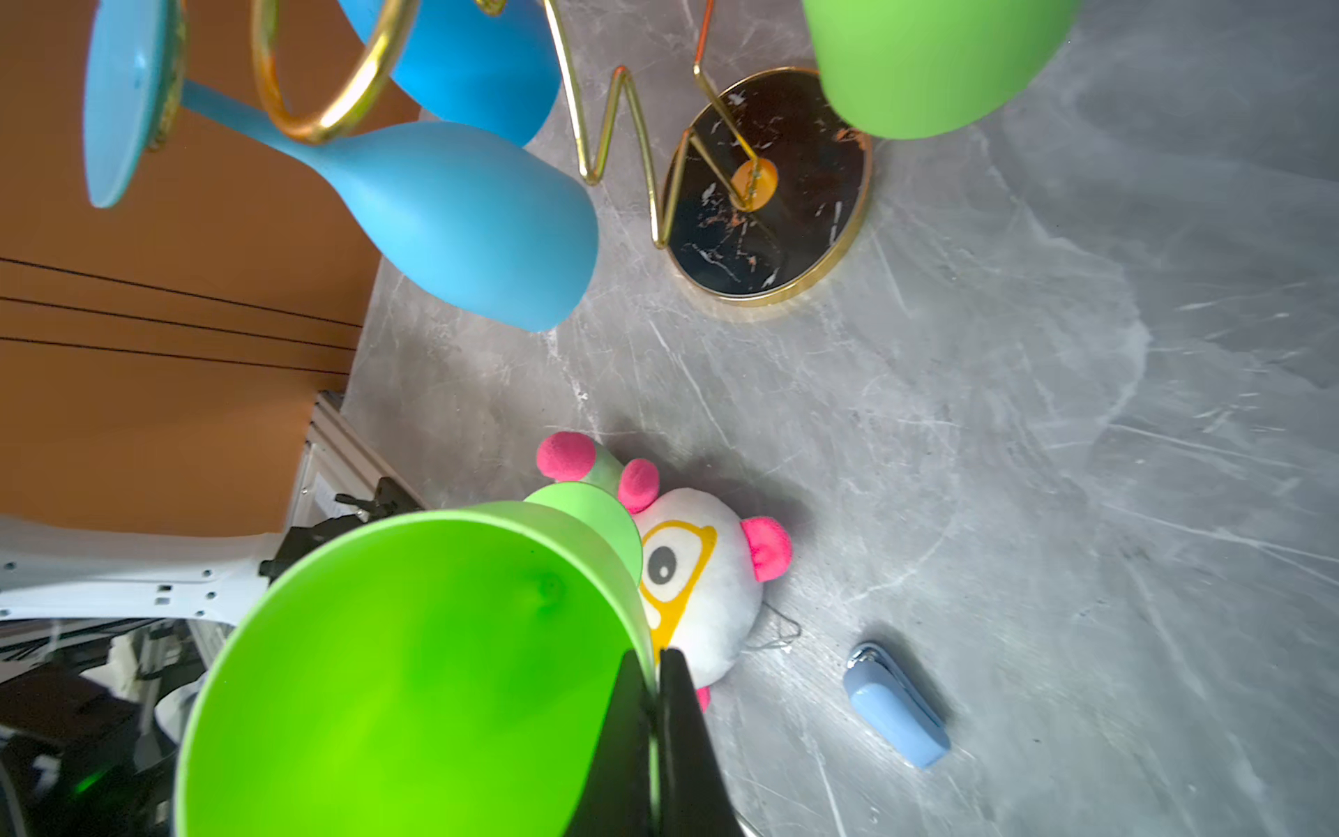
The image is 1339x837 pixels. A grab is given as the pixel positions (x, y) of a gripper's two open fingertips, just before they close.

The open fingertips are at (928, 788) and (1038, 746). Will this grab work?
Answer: No

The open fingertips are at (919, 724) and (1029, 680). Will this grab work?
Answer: No

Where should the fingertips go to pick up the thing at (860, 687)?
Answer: [[844, 715], [946, 672]]

